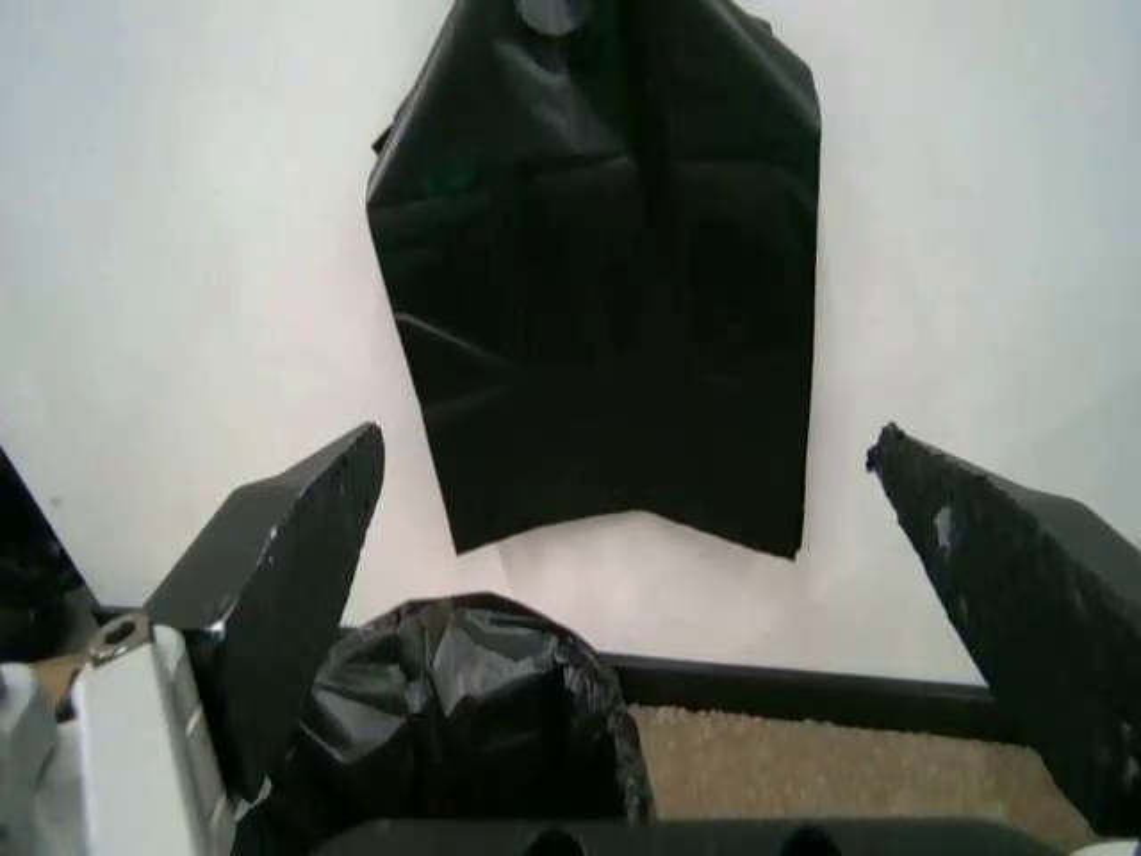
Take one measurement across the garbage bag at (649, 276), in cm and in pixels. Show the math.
True span ≈ 29.8 cm
Endpoints: (384, 272), (814, 279)
Span in pixels = sqrt((814 - 384)^2 + (279 - 272)^2) = 430 px
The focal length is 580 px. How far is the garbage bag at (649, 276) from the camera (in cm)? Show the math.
Depth = focal length * true span / span in pixels = 580 * 29.8 / 430 = 40.2 cm
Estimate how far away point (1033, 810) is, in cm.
50.0
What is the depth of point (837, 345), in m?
0.426
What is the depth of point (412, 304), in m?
0.440
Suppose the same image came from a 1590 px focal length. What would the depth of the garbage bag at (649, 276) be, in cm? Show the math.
Depth = focal length * true span / span in pixels = 1590 * 29.8 / 430 = 110.2 cm
